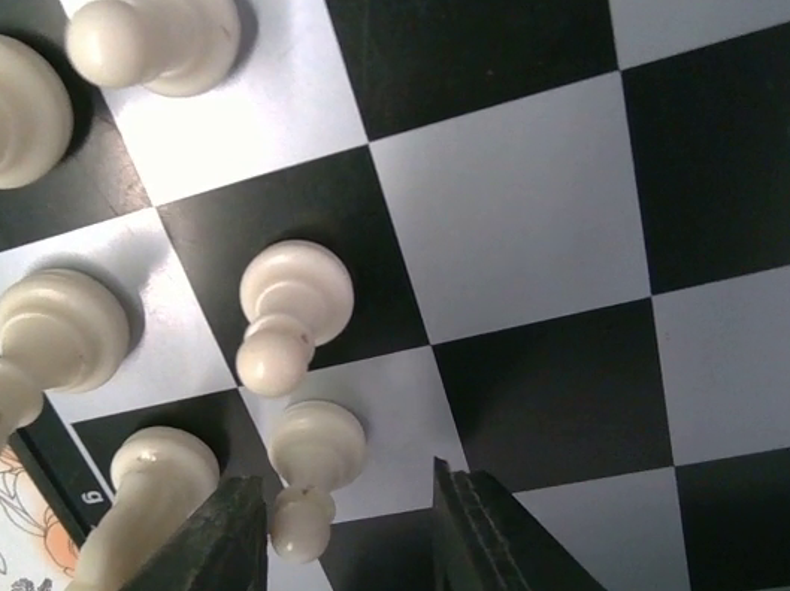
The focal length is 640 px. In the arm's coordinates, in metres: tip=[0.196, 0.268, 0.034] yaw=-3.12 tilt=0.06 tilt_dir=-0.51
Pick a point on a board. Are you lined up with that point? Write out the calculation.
Board: pixel (759, 145)
Spot straight below the gripper: (365, 475)
Error right in the picture ~ 0.050 m
Error up in the picture ~ 0.052 m
Picture right, in the arm's axes = (cos(yaw), sin(yaw)) = (cos(-3.12), sin(-3.12)) = (-1.000, -0.022)
Picture up, in the arm's axes = (-sin(yaw), cos(yaw)) = (0.022, -1.000)
Move = error right * picture right + error up * picture up = 0.050 * (-1.000, -0.022) + 0.052 * (0.022, -1.000) = (-0.049, -0.053) m
Target = tip + move = (0.196, 0.268) + (-0.049, -0.053) = (0.147, 0.215) m
Length of the move = sqrt((-0.049)**2 + (-0.053)**2) = 0.072 m
Lined up (within 0.02 m)? 0.072 >= 0.02, so no
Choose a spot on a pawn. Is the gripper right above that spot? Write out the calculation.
Pawn: pixel (311, 473)
Spot straight below the gripper: (365, 475)
Error right in the picture ~ -0.008 m
Error up in the picture ~ 0.002 m
Picture right, in the arm's axes = (cos(yaw), sin(yaw)) = (cos(-3.12), sin(-3.12)) = (-1.000, -0.022)
Picture up, in the arm's axes = (-sin(yaw), cos(yaw)) = (0.022, -1.000)
Move = error right * picture right + error up * picture up = -0.008 * (-1.000, -0.022) + 0.002 * (0.022, -1.000) = (0.008, -0.002) m
Target = tip + move = (0.196, 0.268) + (0.008, -0.002) = (0.204, 0.266) m
Length of the move = sqrt(0.008**2 + (-0.002)**2) = 0.008 m
Lined up (within 0.02 m)? 0.008 < 0.02, so yes
